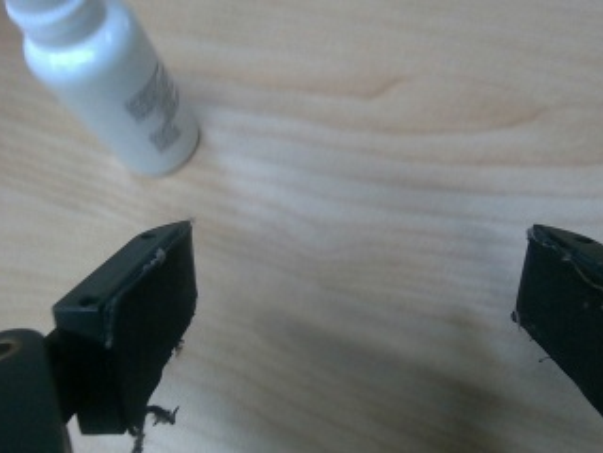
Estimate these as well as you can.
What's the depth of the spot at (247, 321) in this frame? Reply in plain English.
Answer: Roughly 124 mm from the viewpoint.
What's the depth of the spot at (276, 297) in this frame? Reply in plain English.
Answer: Roughly 125 mm from the viewpoint.
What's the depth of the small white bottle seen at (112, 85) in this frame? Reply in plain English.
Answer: Roughly 109 mm from the viewpoint.
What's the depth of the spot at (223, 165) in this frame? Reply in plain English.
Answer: Roughly 147 mm from the viewpoint.
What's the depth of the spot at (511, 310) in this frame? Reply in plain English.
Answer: Roughly 115 mm from the viewpoint.
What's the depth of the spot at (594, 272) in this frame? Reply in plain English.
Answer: Roughly 69 mm from the viewpoint.
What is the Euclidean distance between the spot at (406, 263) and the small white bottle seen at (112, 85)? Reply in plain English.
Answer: Looks like 96 mm.
